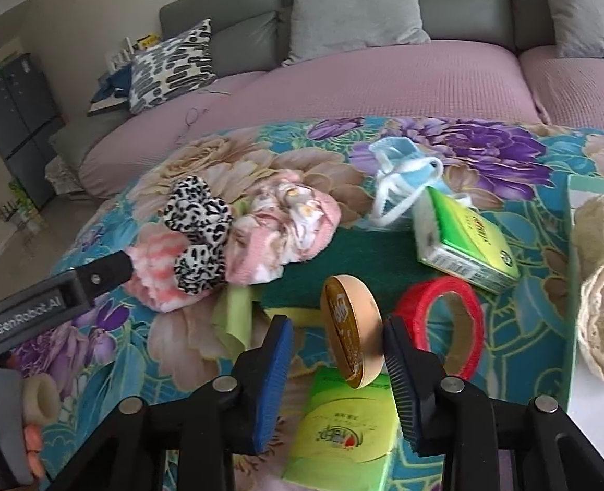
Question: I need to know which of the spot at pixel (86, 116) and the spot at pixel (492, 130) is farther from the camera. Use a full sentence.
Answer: For the spot at pixel (86, 116) versus the spot at pixel (492, 130), the deeper object is the spot at pixel (86, 116).

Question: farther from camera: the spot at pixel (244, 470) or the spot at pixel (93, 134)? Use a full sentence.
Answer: For the spot at pixel (244, 470) versus the spot at pixel (93, 134), the deeper object is the spot at pixel (93, 134).

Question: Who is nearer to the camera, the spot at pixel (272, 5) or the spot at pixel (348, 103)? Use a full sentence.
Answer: In this photo, of the spot at pixel (272, 5) and the spot at pixel (348, 103), the one closer to the camera is the spot at pixel (348, 103).

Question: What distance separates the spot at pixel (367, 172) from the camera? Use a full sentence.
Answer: The z-distance from the camera to the spot at pixel (367, 172) is 297 mm.

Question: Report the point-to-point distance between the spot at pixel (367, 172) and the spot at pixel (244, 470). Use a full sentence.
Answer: The direct distance between the spot at pixel (367, 172) and the spot at pixel (244, 470) works out to 265 mm.

